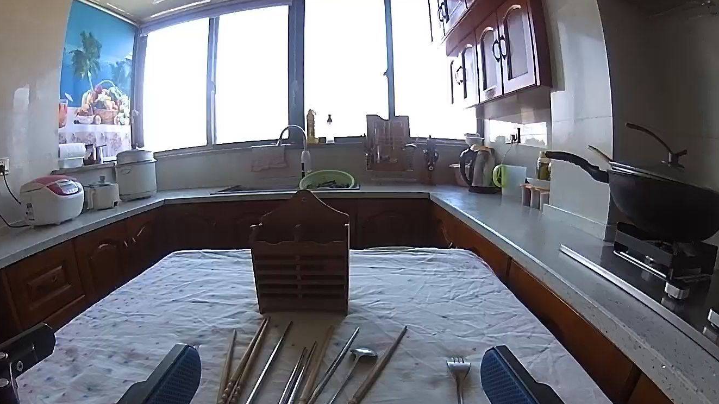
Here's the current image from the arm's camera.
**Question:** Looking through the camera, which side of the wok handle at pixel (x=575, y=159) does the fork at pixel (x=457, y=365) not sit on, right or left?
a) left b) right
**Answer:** b

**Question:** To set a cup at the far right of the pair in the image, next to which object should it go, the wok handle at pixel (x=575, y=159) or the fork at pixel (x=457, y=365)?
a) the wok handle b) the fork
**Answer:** a

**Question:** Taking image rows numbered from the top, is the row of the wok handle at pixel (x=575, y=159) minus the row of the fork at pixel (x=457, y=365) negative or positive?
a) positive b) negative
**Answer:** b

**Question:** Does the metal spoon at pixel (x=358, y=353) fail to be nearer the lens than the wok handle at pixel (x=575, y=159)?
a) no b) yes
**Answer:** a

